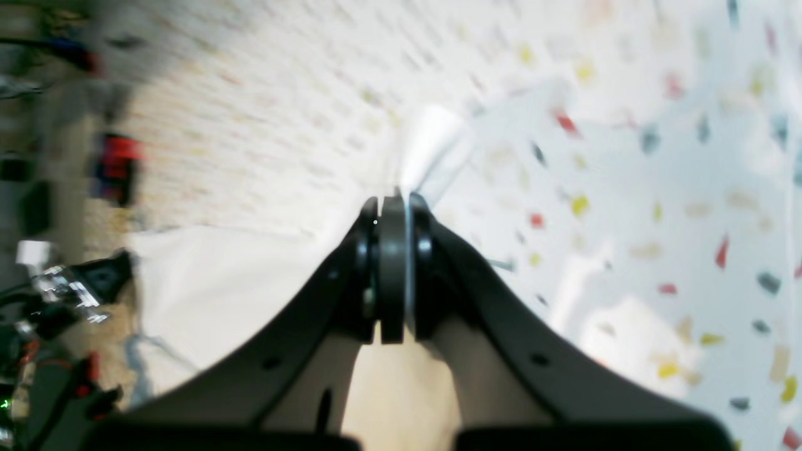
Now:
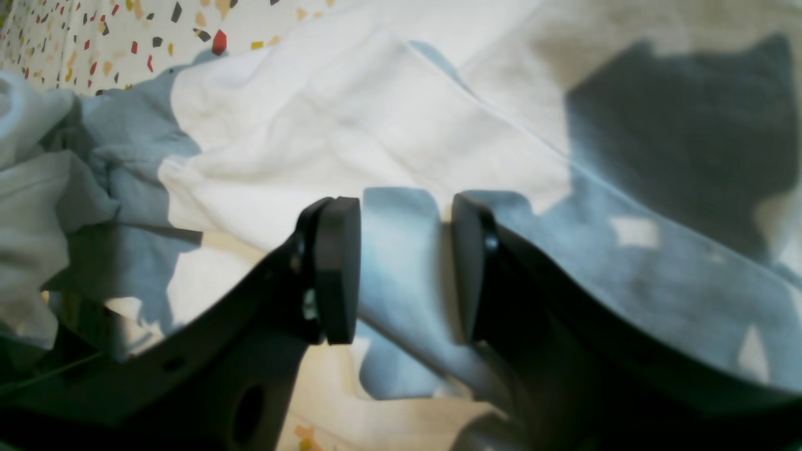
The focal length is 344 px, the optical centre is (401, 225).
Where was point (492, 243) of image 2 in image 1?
on the gripper
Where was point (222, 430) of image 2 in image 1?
on the gripper
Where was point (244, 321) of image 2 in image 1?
on the gripper
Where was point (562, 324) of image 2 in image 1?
on the gripper
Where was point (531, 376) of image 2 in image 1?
on the gripper
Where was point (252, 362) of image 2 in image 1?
on the gripper
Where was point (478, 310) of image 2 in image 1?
on the gripper
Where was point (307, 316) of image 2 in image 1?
on the gripper
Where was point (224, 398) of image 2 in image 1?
on the gripper
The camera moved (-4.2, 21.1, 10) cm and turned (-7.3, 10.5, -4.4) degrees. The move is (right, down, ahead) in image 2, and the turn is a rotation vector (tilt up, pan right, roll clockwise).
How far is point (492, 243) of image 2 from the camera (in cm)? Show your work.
Same point in image 1: it moves with the camera, so can't triangulate
Depth by eye ≈ 8.2 cm
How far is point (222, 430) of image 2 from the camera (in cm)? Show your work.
Same point in image 1: it moves with the camera, so can't triangulate
Depth by eye ≈ 6.0 cm
